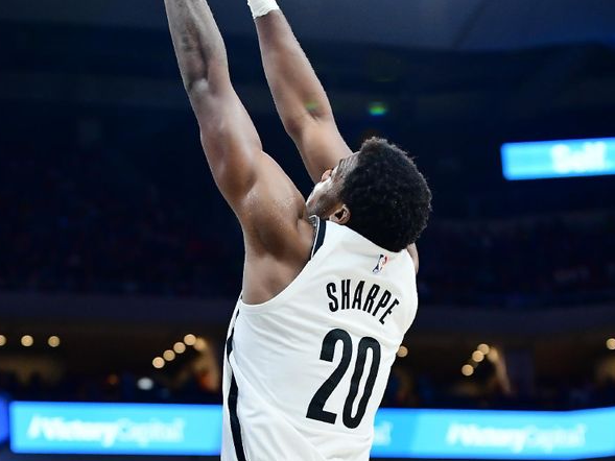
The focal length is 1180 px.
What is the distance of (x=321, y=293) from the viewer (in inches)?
132

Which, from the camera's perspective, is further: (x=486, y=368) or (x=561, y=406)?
(x=486, y=368)

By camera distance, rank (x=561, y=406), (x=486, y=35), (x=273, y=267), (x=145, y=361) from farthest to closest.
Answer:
(x=145, y=361) → (x=561, y=406) → (x=486, y=35) → (x=273, y=267)

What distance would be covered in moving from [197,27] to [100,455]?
18.1 metres

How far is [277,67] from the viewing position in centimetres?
405

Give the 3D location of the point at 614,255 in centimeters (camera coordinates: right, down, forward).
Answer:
(709, 57, 2724)

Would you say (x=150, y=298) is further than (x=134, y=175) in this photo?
No

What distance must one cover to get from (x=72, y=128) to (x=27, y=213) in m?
4.32

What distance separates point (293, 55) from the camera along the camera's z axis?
4.06m

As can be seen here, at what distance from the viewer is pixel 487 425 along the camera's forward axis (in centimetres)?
2219

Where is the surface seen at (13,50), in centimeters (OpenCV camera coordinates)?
(-669, -409, 2699)

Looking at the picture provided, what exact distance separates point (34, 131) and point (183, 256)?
6230 millimetres

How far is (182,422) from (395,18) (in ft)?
26.0

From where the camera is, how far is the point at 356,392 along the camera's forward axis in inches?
135

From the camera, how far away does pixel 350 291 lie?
344 cm

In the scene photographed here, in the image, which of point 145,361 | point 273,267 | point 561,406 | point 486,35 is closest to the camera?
point 273,267

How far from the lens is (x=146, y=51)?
2654 centimetres

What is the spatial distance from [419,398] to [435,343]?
495 centimetres

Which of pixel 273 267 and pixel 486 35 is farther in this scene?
pixel 486 35

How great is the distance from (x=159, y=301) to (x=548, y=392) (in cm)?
857

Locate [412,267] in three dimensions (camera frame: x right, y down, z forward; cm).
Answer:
(33, 12, 373)

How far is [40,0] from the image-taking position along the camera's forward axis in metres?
18.7

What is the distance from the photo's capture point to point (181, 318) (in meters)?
24.2
